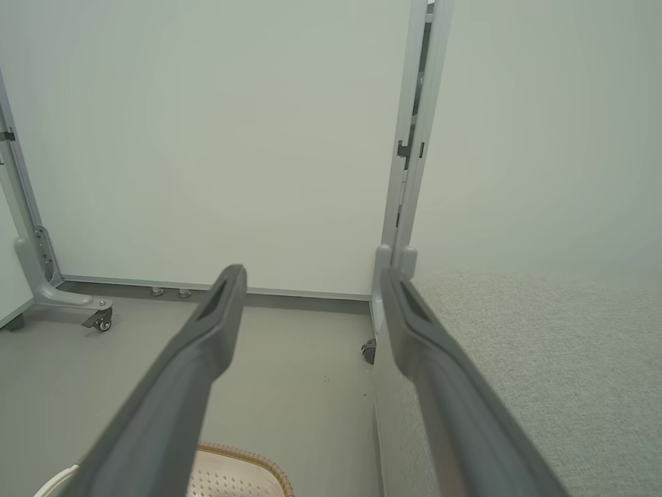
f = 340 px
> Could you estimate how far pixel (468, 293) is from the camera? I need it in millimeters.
~482 millimeters
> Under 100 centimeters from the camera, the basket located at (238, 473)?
Yes
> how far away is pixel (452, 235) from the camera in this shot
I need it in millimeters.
~888 millimeters
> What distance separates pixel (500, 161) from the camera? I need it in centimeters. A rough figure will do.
~81 centimeters
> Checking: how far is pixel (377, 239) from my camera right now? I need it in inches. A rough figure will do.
~35 inches
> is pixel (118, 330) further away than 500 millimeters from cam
Yes
